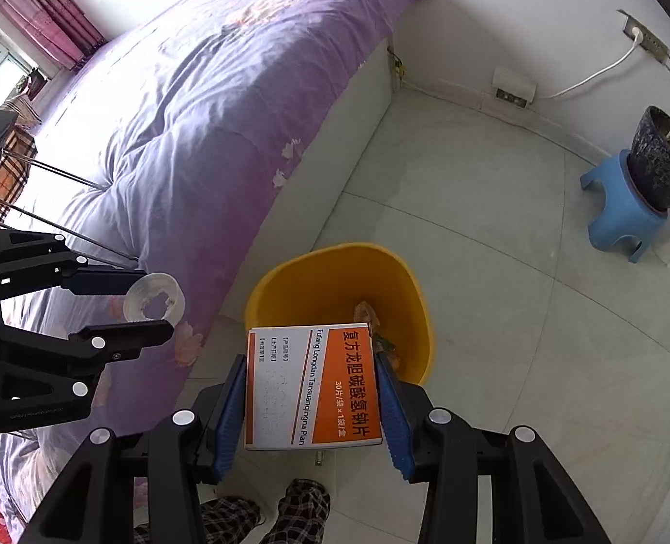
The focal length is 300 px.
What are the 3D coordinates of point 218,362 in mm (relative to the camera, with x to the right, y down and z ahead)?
(-254, 199, 599)

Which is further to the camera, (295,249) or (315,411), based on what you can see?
(295,249)

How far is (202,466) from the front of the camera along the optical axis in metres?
0.055

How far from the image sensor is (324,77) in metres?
0.431

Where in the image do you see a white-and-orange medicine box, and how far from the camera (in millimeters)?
(315, 389), 100 millimeters

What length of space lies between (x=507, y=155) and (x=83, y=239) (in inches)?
43.01

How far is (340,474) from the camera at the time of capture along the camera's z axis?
0.595m

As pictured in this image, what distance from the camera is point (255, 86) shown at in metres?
0.351

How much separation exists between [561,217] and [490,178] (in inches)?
10.12

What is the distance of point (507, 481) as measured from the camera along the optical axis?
0.052 metres

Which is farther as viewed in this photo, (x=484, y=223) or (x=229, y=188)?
(x=484, y=223)

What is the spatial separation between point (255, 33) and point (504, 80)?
74.4 cm

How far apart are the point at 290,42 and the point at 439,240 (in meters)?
0.574

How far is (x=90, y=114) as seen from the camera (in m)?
0.592

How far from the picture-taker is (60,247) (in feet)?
0.408

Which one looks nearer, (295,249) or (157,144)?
(157,144)

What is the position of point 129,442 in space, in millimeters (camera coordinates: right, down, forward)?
(-56, 46, 57)

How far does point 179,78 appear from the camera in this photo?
1.451 ft
